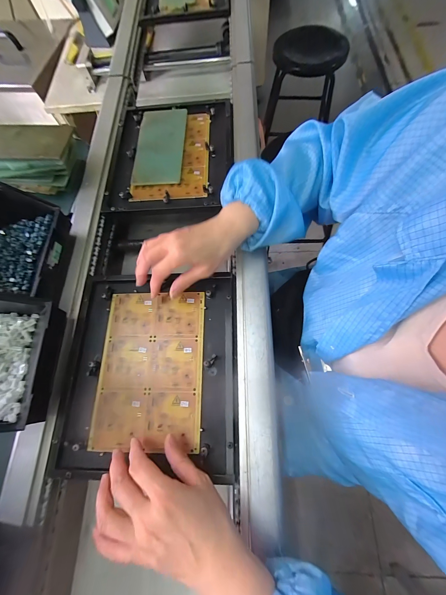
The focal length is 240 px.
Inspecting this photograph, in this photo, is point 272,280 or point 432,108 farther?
point 272,280

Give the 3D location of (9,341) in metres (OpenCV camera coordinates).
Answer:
(-0.288, 0.060, 0.329)

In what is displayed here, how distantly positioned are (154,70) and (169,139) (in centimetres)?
42.4

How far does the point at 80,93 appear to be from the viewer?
0.712 meters

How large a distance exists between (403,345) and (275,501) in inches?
8.63

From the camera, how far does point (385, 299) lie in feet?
0.712

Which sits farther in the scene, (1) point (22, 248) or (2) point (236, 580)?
(1) point (22, 248)

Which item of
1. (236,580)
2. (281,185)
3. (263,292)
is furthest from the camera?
(263,292)

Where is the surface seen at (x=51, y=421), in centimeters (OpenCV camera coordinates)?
(-22.7, 16.3, 32.3)

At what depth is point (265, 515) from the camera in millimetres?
271

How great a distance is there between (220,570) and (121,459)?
0.450ft

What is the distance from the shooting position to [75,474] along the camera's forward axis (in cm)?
29.8

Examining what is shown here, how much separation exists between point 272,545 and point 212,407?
0.150 meters

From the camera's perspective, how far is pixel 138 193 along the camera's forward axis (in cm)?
44.9

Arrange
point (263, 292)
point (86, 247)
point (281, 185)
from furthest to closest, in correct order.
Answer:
point (86, 247), point (263, 292), point (281, 185)

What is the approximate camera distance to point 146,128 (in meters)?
0.491

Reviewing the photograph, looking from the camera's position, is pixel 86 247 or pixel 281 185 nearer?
pixel 281 185

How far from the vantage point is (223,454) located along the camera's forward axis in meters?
0.298

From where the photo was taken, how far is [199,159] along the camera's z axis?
1.519 ft

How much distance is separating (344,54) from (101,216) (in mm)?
1307

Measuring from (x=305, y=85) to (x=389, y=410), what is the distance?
5.689ft

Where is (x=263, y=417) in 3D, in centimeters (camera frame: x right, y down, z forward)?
(4.9, 14.7, 30.1)

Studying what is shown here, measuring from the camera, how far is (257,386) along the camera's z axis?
316mm
